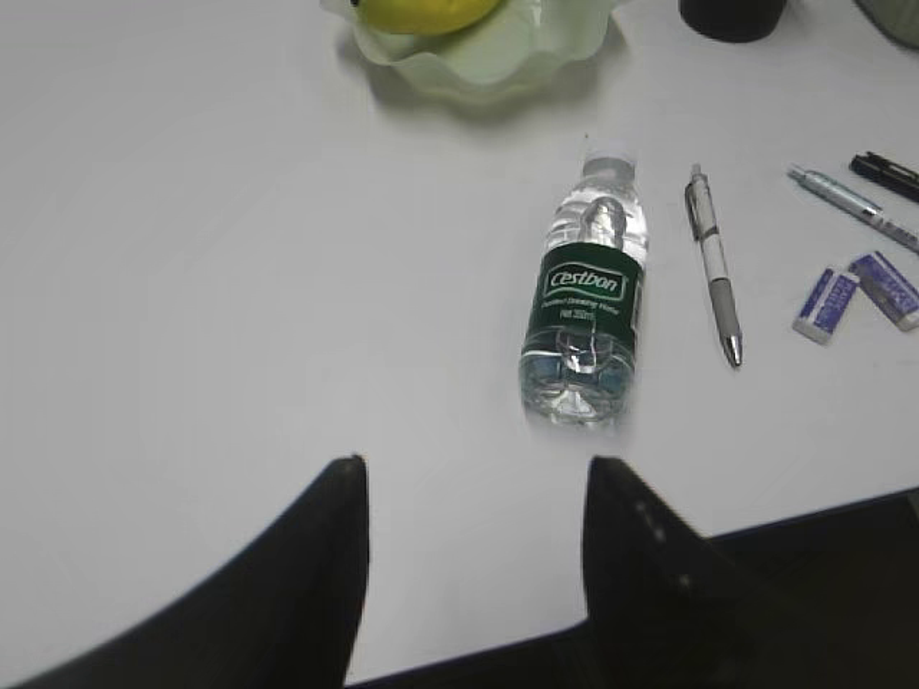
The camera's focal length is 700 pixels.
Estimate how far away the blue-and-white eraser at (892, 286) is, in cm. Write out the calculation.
Actual size ≈ 2.2 cm
Edge pixels: (875, 303), (903, 277)
Size in the image = √((903 - 875)² + (303 - 277)²) = 38 px
Distance from the camera = focal length × actual size / size in the image = 700 × 2.2 / 38 = 40.5 cm
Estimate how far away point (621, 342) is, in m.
0.351
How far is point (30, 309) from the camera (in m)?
0.422
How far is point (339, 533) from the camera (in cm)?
9.5
